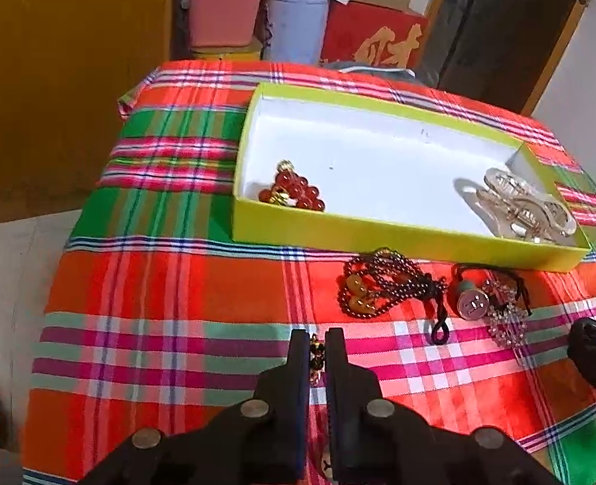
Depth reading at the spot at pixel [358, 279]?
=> Approximately 19.2 centimeters.
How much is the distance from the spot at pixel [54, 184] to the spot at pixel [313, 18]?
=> About 82.7 centimeters.
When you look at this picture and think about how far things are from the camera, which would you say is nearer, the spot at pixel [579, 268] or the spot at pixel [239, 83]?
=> The spot at pixel [579, 268] is closer to the camera.
